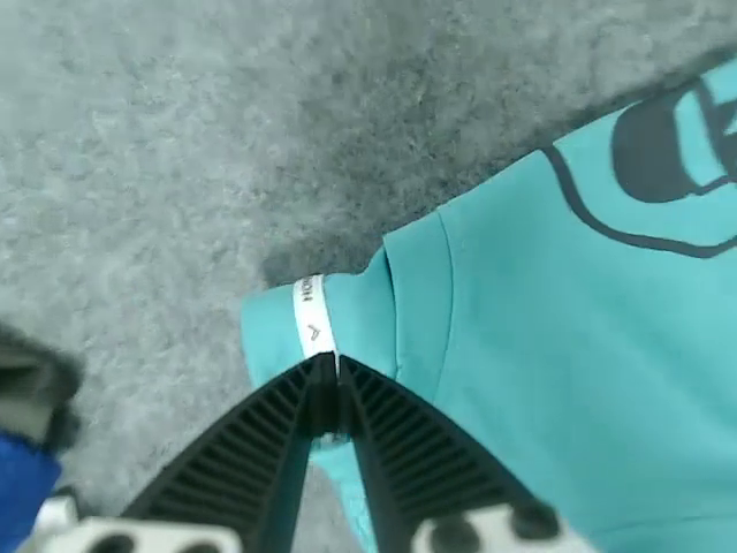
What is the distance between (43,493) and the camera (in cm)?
18.8

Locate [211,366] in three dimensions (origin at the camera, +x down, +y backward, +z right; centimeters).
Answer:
(3.4, -20.2, -6.0)

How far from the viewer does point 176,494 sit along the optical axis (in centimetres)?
8.4

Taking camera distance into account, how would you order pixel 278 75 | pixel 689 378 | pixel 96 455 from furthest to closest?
pixel 96 455, pixel 278 75, pixel 689 378

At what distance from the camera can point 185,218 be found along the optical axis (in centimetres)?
19.7

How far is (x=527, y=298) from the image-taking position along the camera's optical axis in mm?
168

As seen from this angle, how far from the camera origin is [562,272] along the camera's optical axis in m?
0.167

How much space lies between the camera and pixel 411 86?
0.183 metres

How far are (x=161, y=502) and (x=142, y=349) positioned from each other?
13.5 centimetres

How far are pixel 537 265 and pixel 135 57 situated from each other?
6.45 inches

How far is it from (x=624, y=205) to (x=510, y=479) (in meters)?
0.120

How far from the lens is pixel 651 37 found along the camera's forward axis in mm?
172

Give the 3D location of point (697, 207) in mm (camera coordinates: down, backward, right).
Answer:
(-23, -169, 108)

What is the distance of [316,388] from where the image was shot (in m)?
0.117

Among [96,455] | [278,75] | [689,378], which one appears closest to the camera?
[689,378]

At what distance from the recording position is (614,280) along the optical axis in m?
0.166

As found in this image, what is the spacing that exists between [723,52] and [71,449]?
280 mm

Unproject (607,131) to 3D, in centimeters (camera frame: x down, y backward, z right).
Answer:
(-4.8, -17.1, 7.9)

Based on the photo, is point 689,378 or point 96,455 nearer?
point 689,378

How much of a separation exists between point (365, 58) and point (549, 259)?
0.310ft

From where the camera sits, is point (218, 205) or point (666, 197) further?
point (218, 205)

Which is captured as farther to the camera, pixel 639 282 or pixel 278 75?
pixel 278 75

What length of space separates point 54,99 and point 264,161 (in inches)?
3.41
